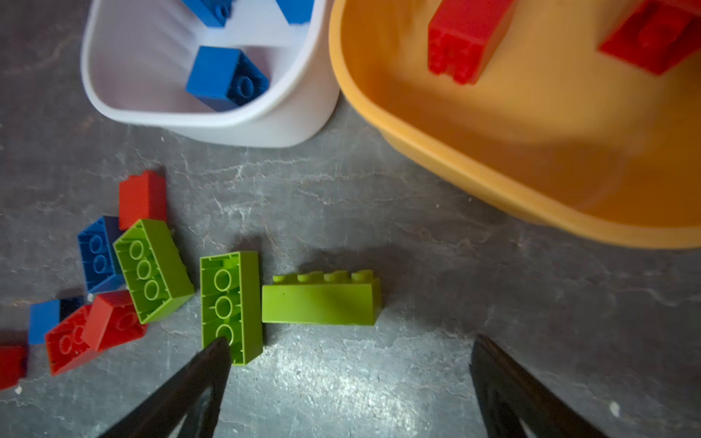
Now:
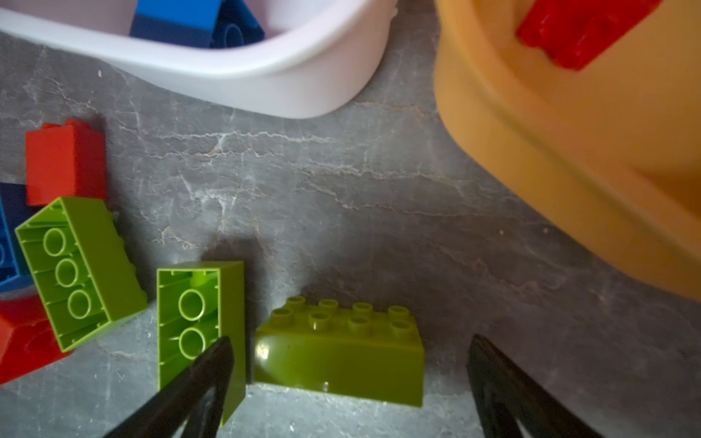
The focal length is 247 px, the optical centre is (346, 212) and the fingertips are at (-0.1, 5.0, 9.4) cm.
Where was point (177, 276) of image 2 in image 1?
[213, 262]
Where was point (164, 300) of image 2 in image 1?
[205, 280]
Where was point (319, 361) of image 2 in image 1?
[304, 301]
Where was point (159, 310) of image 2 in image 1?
[202, 290]
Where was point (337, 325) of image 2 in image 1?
[316, 277]
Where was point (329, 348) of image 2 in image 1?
[310, 292]
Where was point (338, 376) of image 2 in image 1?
[318, 310]
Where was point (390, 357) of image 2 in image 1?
[351, 292]
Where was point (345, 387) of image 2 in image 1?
[323, 317]
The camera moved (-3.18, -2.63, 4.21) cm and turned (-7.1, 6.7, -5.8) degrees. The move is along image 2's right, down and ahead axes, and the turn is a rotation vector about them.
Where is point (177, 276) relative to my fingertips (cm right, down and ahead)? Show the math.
In image 1: (213, 262)
Lens distortion: small
Without the rotation = (213, 262) rotated by (7.1, -6.7, 5.8) degrees = (172, 217)
Shift in y = 217 − 276 = -59 px
Pixels from centre = 217 − 212 = 5 px
Depth = (focal length × move down − pixels from centre × move ahead) / shift = (247 × (-2.63) − 5 × 4.21) / (-59) = (-649.61 − 21.05) / (-59) = -670.66 / (-59) = 11.4 cm
Right of the camera ≈ -7.8 cm
Down from the camera ≈ 2.8 cm
Offset = (right, down, depth) − fingertips = (-7.8, 2.8, 11.4) − (-0.1, 5.0, 9.4) = (-7.7, -2.2, 2.0) cm
Would the fingertips close on that exact spot? no
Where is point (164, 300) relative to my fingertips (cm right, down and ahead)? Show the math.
In image 1: (205, 280)
Lens distortion: small
Without the rotation = (205, 280) rotated by (7.1, -6.7, 5.8) degrees = (163, 235)
Shift in y = 235 − 300 = -65 px
Pixels from centre = 235 − 212 = 23 px
Depth = (focal length × move down − pixels from centre × move ahead) / shift = (247 × (-2.63) − 23 × 4.21) / (-65) = (-649.61 − 96.83) / (-65) = -746.44 / (-65) = 11.5 cm
Right of the camera ≈ -8.5 cm
Down from the camera ≈ 3.9 cm
Offset = (right, down, depth) − fingertips = (-8.5, 3.9, 11.5) − (-0.1, 5.0, 9.4) = (-8.4, -1.1, 2.1) cm
Would the fingertips close on that exact spot? no
